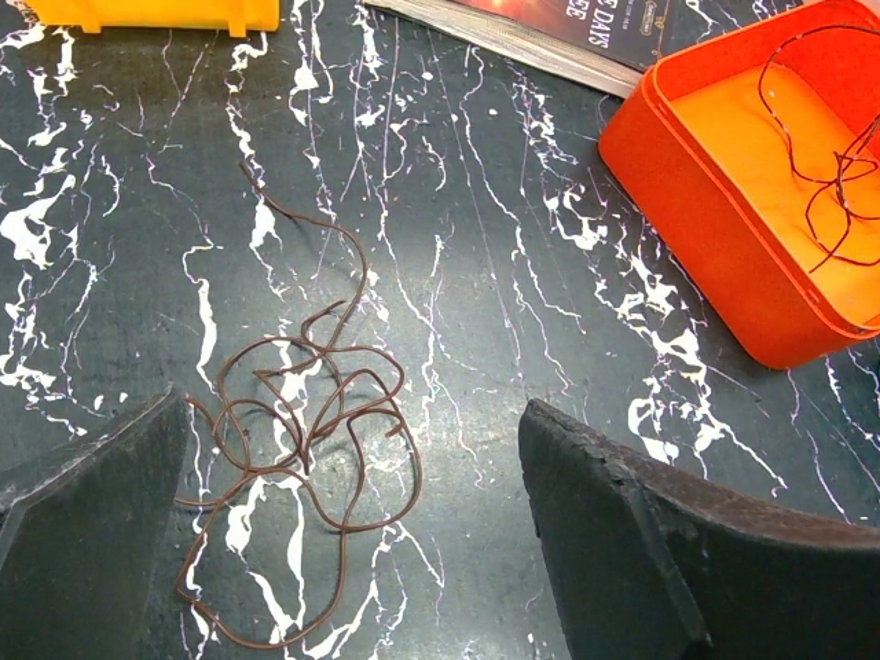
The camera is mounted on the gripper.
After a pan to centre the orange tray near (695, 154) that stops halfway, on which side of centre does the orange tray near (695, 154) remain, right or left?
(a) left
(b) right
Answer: b
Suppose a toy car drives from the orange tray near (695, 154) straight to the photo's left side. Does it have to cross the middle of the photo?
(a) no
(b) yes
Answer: b
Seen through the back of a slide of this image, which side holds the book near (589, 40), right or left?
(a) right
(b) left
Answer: b
